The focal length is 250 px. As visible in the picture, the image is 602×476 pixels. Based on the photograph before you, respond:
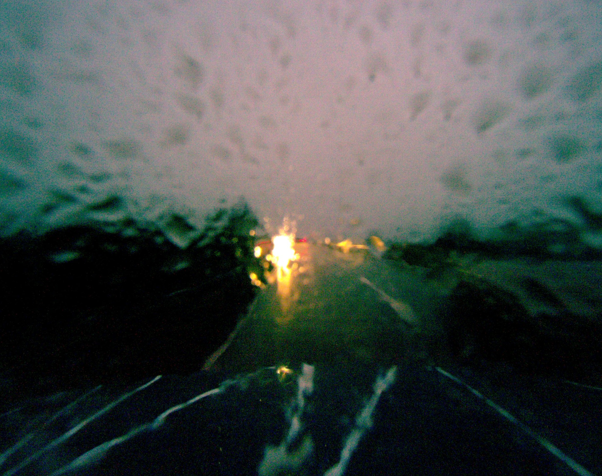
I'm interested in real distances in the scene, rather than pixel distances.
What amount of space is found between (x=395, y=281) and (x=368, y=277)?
119 cm

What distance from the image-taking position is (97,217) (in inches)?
515

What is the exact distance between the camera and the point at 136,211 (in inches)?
526

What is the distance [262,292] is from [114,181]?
10.9 metres

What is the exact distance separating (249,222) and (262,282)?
18218 millimetres

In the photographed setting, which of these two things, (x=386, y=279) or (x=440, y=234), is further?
(x=440, y=234)

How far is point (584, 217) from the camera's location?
2450mm

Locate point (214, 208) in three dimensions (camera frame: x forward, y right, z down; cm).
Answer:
(3704, -1228, -417)

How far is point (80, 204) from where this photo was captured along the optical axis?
41.6ft

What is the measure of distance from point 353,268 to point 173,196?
526 inches

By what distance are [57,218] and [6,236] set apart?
57975 millimetres

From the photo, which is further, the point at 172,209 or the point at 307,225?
the point at 172,209

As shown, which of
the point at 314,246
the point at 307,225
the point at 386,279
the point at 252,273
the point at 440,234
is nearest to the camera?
the point at 307,225

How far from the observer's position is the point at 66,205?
12512mm

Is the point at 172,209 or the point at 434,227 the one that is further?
the point at 434,227

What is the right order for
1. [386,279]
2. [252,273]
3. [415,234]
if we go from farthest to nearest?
[415,234], [252,273], [386,279]

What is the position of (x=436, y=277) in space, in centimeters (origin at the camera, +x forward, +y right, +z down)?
(967, 537, 154)

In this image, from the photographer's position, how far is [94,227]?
46.7ft

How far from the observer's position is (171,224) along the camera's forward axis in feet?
56.6

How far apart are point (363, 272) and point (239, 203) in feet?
82.7

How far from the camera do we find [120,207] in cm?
1386

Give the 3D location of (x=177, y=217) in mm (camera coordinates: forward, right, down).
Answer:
(17062, -8098, -1357)

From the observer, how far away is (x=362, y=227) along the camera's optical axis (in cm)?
293
